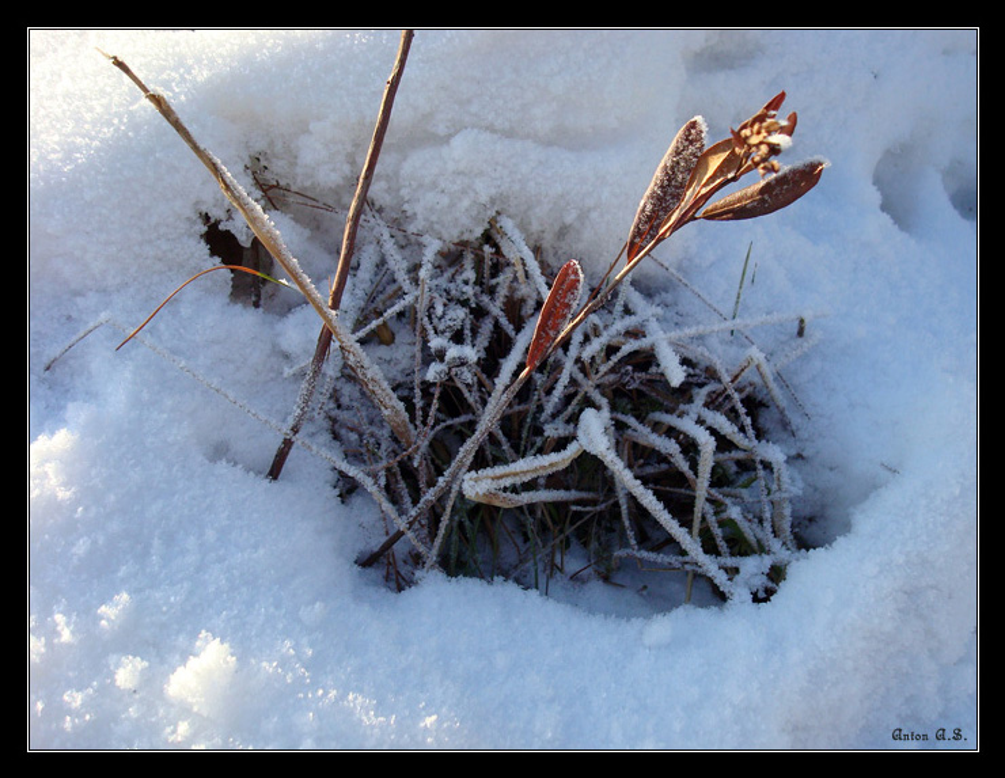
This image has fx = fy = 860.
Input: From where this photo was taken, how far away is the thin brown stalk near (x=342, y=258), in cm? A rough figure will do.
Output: 24 cm
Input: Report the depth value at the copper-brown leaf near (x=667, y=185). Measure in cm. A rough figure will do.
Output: 20 cm
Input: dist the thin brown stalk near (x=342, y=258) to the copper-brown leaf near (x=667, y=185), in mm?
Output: 91 mm
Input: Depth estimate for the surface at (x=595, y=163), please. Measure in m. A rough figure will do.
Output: 0.31 m
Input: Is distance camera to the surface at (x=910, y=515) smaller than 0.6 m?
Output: Yep
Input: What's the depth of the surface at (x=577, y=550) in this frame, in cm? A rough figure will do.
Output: 31 cm
